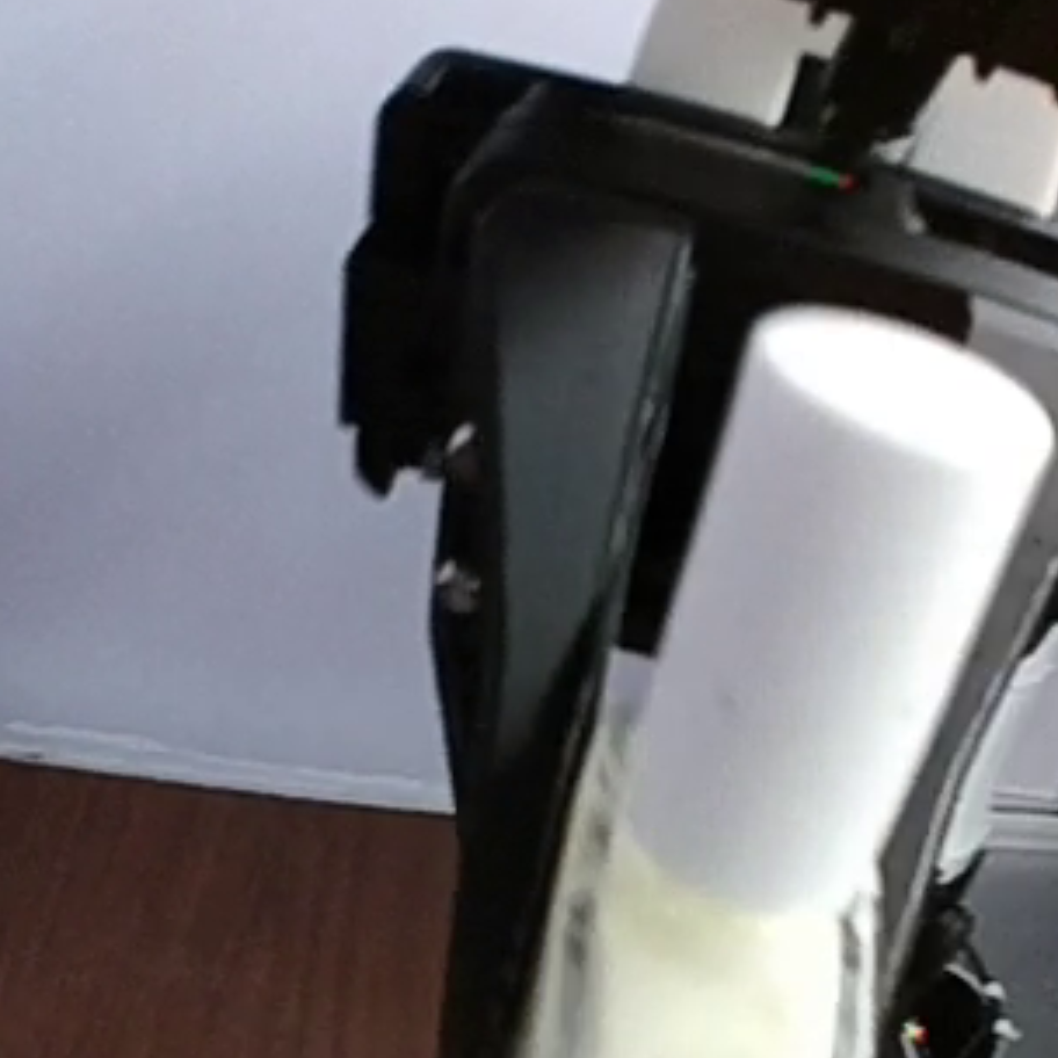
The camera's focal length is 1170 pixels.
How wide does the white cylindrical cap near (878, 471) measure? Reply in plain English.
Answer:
0.015 meters wide.
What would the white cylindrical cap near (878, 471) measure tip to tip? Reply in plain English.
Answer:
Around 0.033 meters, longest side.
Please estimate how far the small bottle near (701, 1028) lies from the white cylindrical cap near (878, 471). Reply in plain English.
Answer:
0.033 meters
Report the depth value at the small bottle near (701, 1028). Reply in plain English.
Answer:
0.064 meters.
